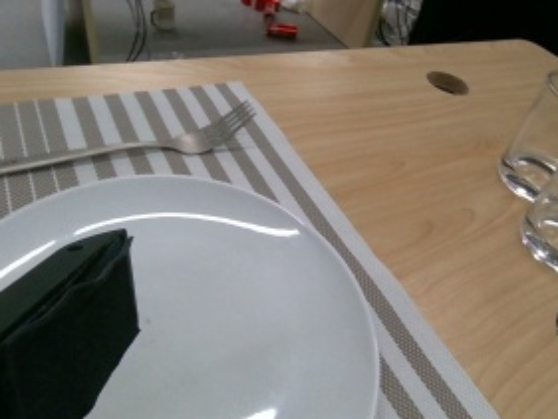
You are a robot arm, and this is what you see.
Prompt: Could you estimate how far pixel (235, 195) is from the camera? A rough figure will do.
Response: 10 in

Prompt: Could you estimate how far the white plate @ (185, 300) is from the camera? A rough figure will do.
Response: 9 in

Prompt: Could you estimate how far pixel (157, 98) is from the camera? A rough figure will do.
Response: 14 in

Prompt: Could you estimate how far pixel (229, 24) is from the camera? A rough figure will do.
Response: 80 in

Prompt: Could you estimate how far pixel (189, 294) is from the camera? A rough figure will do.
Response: 9 in

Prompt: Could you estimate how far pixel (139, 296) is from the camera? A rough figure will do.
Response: 9 in

